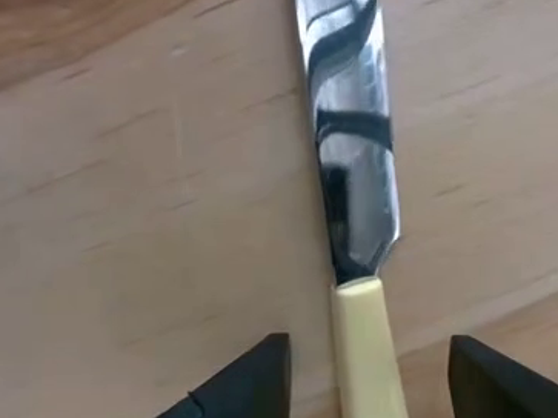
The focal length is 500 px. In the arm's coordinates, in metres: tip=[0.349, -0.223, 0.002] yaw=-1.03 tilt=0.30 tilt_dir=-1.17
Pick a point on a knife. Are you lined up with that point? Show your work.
Knife: at (338, 19)
Where the gripper would land: (377, 362)
Error right in the picture ≈ -0.010 m
Error up in the picture ≈ 0.068 m
Picture right, in the arm's axes = (cos(yaw), sin(yaw)) = (cos(-1.03), sin(-1.03)) = (0.515, -0.857)
Picture up, in the arm's axes = (-sin(yaw), cos(yaw)) = (0.857, 0.515)
Move = error right * picture right + error up * picture up = -0.010 * (0.515, -0.857) + 0.068 * (0.857, 0.515) = (0.053, 0.044) m
New position = tip + move = (0.349, -0.223) + (0.053, 0.044) = (0.402, -0.179) m
Length of the move = sqrt(0.053^2 + 0.044^2) = 0.069 m
Lined up (within 0.02 m)? 0.069 >= 0.02, so no
